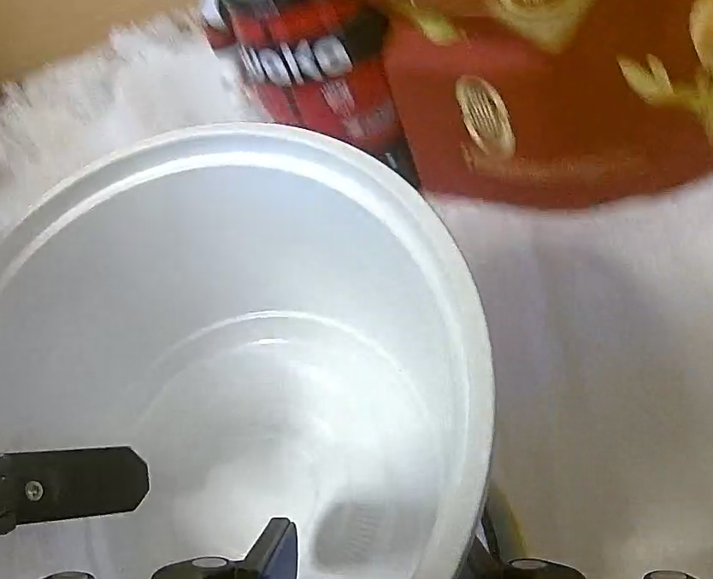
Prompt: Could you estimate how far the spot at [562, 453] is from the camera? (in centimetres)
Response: 27.2

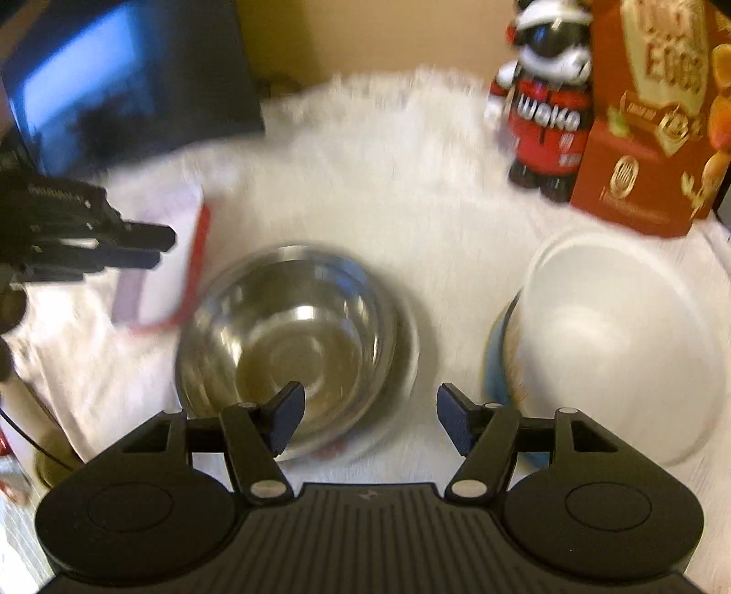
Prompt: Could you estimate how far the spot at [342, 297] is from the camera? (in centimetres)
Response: 26.6

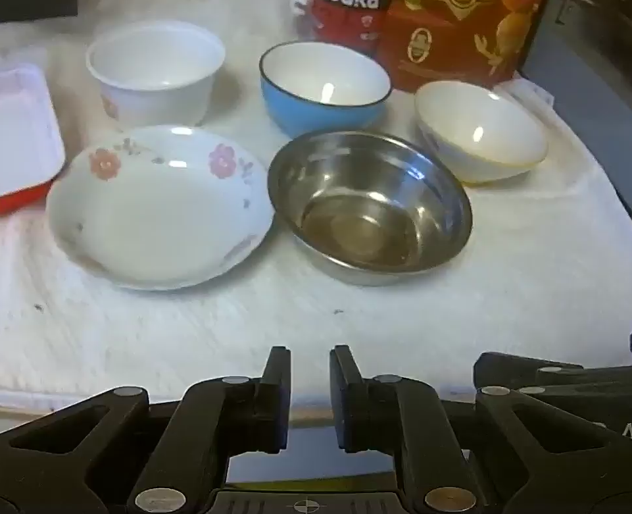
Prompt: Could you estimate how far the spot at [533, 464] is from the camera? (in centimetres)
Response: 6.6

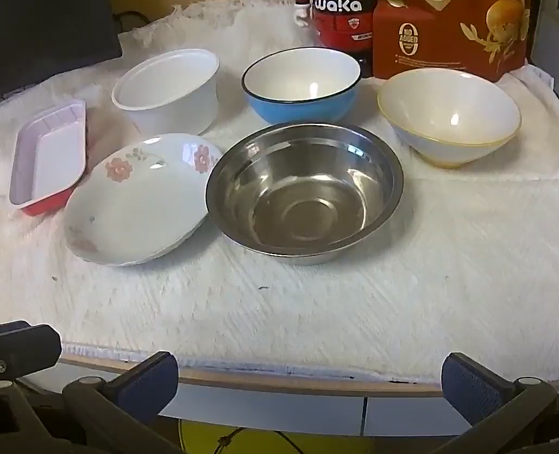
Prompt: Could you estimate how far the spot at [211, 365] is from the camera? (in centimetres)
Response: 30.8

